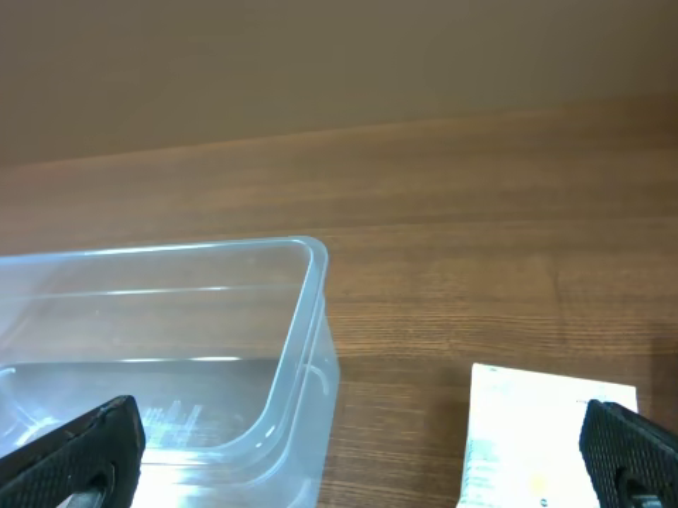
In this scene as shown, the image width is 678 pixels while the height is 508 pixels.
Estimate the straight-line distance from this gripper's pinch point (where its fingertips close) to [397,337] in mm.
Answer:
229

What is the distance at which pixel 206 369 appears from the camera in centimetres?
33.5

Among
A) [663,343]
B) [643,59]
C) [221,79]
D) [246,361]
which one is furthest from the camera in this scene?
[221,79]

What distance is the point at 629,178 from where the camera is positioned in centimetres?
40.7

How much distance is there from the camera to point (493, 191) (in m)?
0.437

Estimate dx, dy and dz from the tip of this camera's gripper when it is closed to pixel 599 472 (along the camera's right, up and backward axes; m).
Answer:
(0.044, -0.009, 0.009)

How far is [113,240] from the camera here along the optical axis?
51.2 centimetres

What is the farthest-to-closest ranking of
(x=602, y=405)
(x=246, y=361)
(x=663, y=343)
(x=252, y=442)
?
(x=246, y=361), (x=663, y=343), (x=252, y=442), (x=602, y=405)

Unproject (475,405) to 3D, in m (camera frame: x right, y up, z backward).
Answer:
(0.080, -0.089, -0.264)

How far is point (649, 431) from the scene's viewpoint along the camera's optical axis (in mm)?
72

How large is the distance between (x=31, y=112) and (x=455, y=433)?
751mm

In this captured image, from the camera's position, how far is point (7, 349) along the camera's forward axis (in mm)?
363

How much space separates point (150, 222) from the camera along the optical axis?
52.8cm

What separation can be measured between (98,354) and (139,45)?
1.429ft

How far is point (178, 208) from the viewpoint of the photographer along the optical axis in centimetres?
54.1

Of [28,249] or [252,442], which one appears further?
[28,249]

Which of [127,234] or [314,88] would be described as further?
[314,88]

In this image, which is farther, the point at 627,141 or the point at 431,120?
the point at 431,120

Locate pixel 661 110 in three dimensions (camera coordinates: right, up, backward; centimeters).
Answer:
(36.9, 16.4, -49.2)

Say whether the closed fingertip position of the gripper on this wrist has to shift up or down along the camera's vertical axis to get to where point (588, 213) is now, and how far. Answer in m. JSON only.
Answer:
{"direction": "up", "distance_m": 0.069}

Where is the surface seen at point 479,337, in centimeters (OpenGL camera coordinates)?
(9.5, -5.7, -30.4)

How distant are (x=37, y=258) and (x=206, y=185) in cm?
28.3

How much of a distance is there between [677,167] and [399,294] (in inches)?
11.76

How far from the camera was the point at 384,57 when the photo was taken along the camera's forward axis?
561 millimetres

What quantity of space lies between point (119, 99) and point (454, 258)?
1.784 ft

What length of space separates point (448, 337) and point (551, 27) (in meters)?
0.410

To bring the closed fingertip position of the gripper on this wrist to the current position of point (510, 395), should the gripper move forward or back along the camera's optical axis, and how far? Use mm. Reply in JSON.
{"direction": "forward", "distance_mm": 169}
